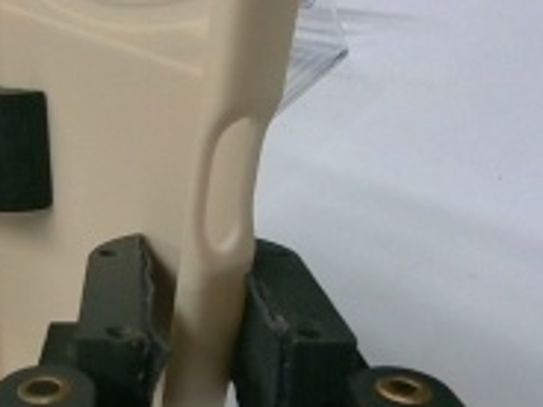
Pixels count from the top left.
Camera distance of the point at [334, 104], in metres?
0.38 m
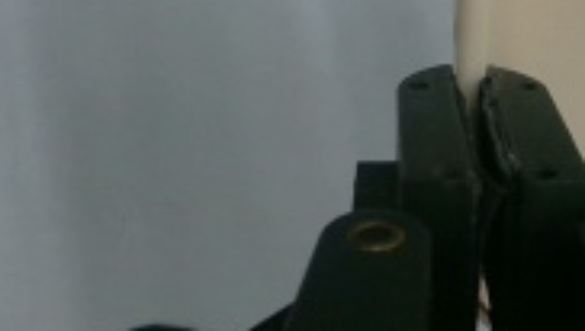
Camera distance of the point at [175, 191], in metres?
0.18 m
